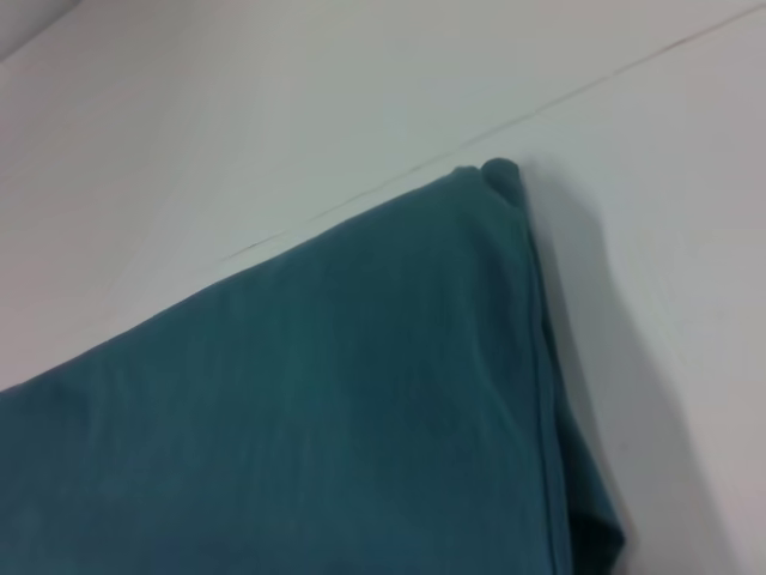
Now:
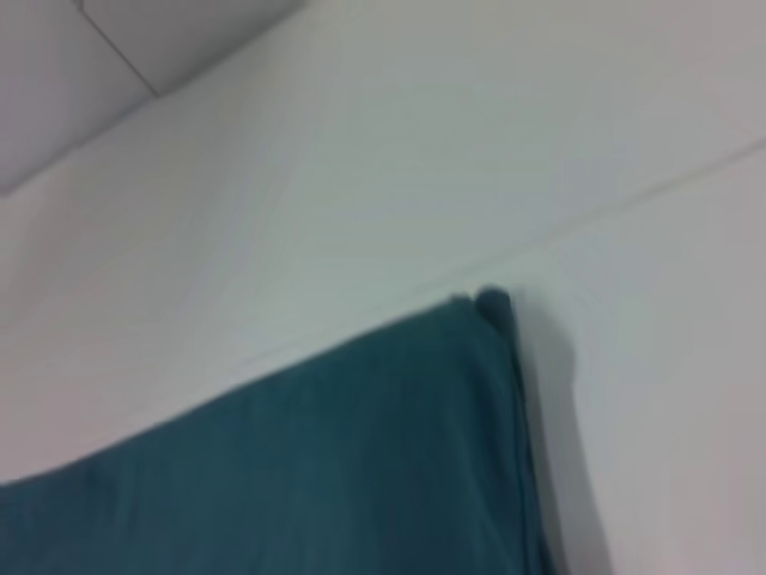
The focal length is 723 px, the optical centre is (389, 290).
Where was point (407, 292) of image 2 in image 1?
[398, 173]
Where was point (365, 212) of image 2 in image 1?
[344, 88]
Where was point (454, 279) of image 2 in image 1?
[451, 154]
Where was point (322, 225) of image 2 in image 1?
[295, 107]
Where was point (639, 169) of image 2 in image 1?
[663, 15]
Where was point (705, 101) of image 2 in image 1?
out of view
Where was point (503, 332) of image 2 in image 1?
[515, 206]
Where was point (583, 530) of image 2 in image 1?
[620, 416]
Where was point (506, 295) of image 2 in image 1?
[514, 165]
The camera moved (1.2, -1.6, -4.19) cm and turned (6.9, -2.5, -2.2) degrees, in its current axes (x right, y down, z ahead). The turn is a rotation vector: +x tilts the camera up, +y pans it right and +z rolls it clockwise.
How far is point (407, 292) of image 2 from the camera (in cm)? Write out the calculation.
Same point in image 1: (398, 173)
Lens distortion: small
Without the rotation = (398, 173) rotated by (-6.9, 2.5, 2.2) degrees = (432, 262)
Shift in y = 262 - 292 = -30 px
Pixels from centre = 262 - 290 = -28 px
Depth = (focal length * move down - pixels from centre * move ahead) / shift = (723 * (-1.6) - (-28) * (-4.19)) / (-30) = (-1156.8 - 117.32) / (-30) = -1274.12 / (-30) = 42.5 cm
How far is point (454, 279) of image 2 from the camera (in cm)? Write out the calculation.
Same point in image 1: (451, 154)
Lens distortion: small
Without the rotation = (451, 154) rotated by (-6.9, 2.5, 2.2) degrees = (485, 245)
Shift in y = 245 - 279 = -34 px
Pixels from centre = 245 - 290 = -45 px
Depth = (focal length * move down - pixels from centre * move ahead) / shift = (723 * (-1.6) - (-45) * (-4.19)) / (-34) = (-1156.8 - 188.55) / (-34) = -1345.35 / (-34) = 39.6 cm
